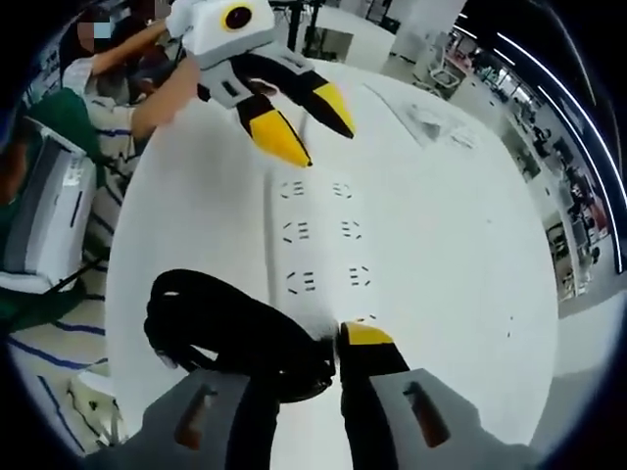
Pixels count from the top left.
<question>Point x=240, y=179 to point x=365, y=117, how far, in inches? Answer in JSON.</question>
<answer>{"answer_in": 10.1}</answer>
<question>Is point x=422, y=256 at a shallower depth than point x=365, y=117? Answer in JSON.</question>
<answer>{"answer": true}</answer>
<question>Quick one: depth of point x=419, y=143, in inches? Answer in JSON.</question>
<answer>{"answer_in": 12.8}</answer>
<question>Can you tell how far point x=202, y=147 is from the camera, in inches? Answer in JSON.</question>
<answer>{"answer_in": 9.3}</answer>
